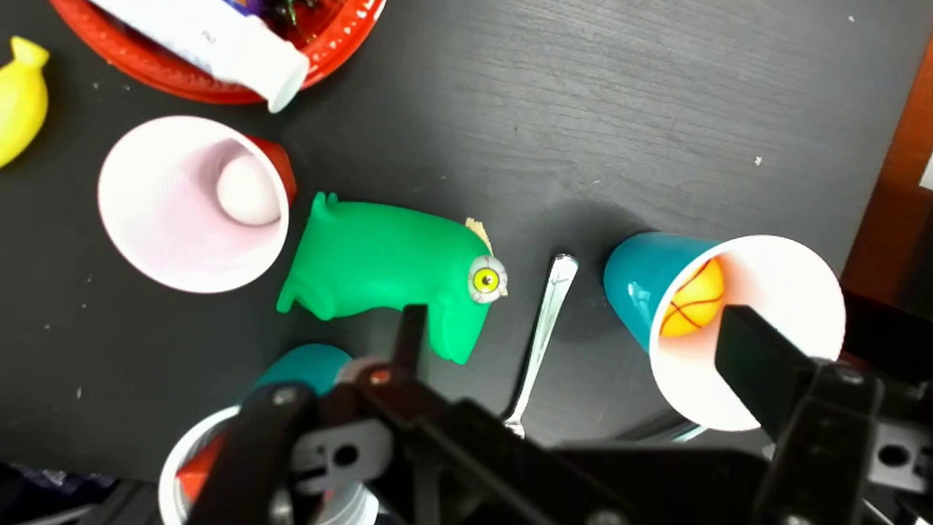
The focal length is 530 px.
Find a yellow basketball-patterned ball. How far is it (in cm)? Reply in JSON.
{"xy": [692, 299], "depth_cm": 31.2}
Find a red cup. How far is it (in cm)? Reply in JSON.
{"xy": [182, 240], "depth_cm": 26.2}
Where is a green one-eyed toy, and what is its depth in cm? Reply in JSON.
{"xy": [372, 254], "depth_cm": 28.9}
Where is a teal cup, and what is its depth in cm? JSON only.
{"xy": [649, 284], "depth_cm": 28.0}
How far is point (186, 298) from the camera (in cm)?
34.4
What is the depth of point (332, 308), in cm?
28.9
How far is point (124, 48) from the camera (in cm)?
25.9
